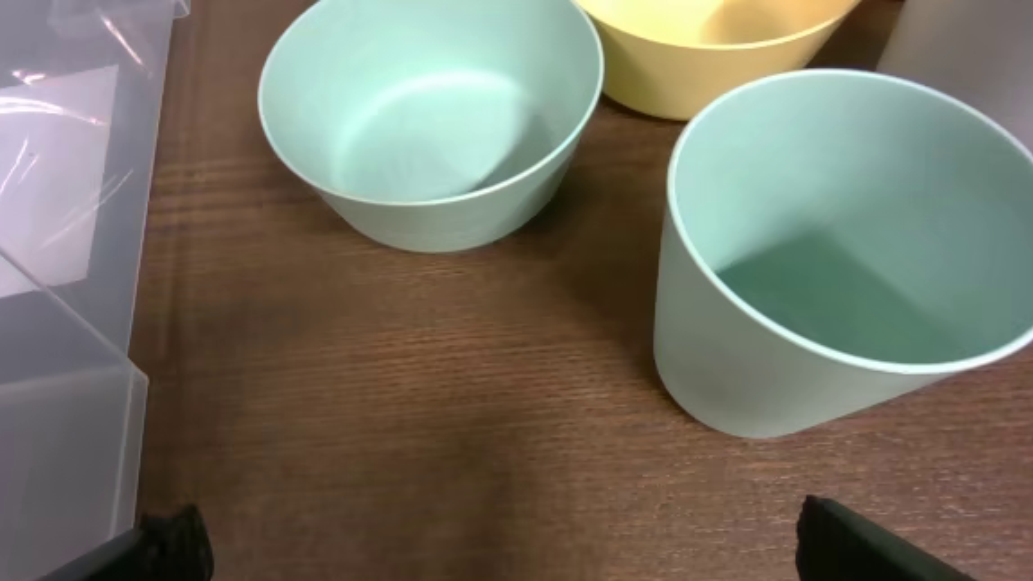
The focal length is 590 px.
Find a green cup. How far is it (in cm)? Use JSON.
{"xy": [427, 96], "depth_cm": 25.3}
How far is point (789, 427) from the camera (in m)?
0.156
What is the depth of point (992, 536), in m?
0.164
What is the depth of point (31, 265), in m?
0.189
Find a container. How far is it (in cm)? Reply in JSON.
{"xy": [18, 353], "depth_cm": 16.2}
